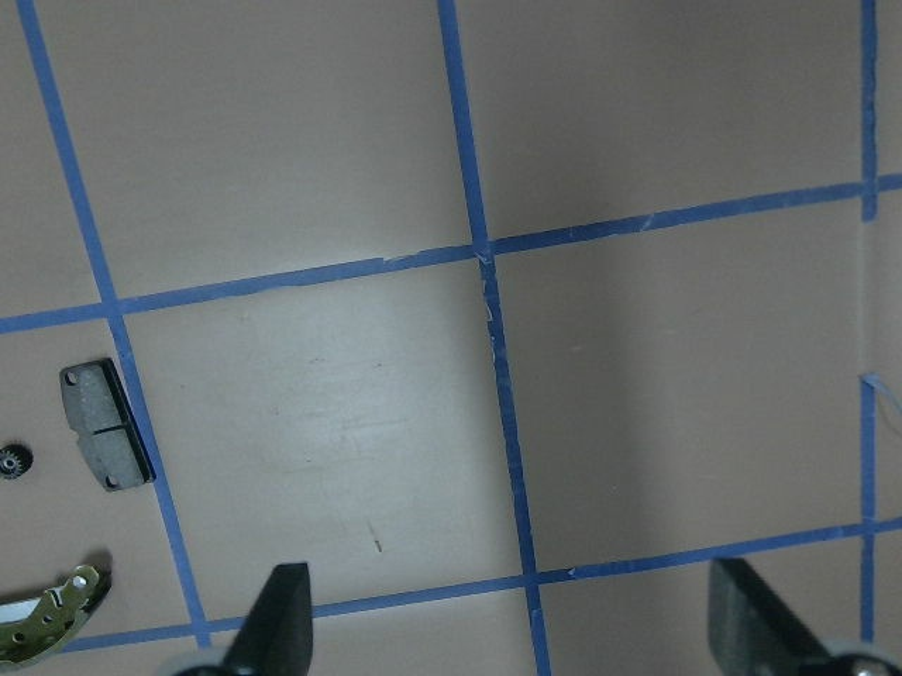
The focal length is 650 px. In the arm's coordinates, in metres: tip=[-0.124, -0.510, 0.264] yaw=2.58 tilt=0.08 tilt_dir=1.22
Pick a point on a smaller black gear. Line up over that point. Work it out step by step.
Smaller black gear: at (17, 458)
Where the gripper would land: (469, 350)
Offset right in the picture ≈ -0.302 m
Offset up in the picture ≈ -0.065 m
Picture right, in the arm's axes = (cos(yaw), sin(yaw)) = (cos(2.58), sin(2.58)) = (-0.846, 0.533)
Picture up, in the arm's axes = (-sin(yaw), cos(yaw)) = (-0.533, -0.846)
Move = offset right × picture right + offset up × picture up = -0.302 × (-0.846, 0.533) + (-0.065) × (-0.533, -0.846) = (0.290, -0.106) m
Target = tip + move = (-0.124, -0.510) + (0.290, -0.106) = (0.166, -0.616) m
Length of the move = √(0.290² + (-0.106)²) = 0.309 m
Lined up before moving (within 0.02 m)? 0.309 ≥ 0.02, so no
